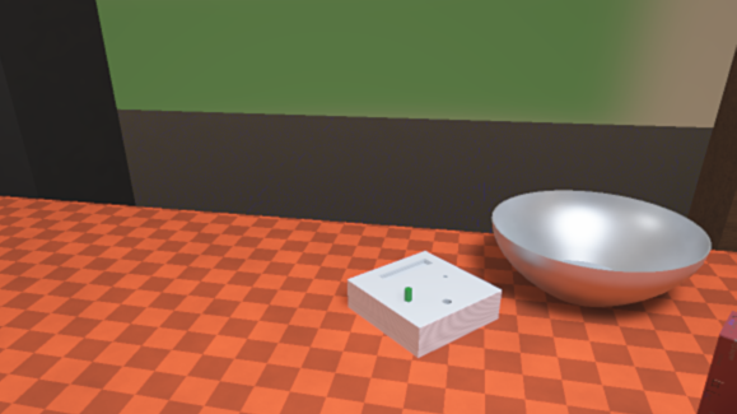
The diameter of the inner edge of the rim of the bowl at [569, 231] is 16.8 centimetres.
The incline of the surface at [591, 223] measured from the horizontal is 53°.
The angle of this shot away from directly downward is 68°.
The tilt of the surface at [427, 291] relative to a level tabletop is 0°.
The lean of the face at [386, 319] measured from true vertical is 0°.
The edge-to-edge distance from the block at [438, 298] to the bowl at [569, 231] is 2.8 centimetres.
